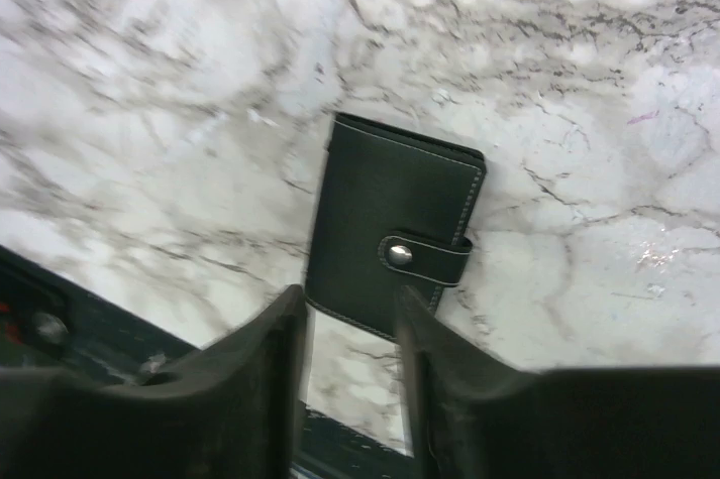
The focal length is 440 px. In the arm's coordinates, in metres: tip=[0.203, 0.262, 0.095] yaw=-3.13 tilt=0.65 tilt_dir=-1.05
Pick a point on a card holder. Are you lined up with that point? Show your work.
Card holder: pixel (401, 176)
Where the gripper would land if it went straight down: (404, 238)
Gap right in the image ≈ -0.003 m
Gap up in the image ≈ 0.028 m
Image right, in the arm's axes = (cos(yaw), sin(yaw)) = (cos(-3.13), sin(-3.13)) = (-1.000, -0.012)
Image up, in the arm's axes = (-sin(yaw), cos(yaw)) = (0.012, -1.000)
Move = gap right × image right + gap up × image up = -0.003 × (-1.000, -0.012) + 0.028 × (0.012, -1.000) = (0.003, -0.028) m
Goal = tip + move = (0.203, 0.262) + (0.003, -0.028) = (0.206, 0.234) m
Distance to move = √(0.003² + (-0.028)²) = 0.028 m
Lined up (within 0.02 m)? 0.028 ≥ 0.02, so no
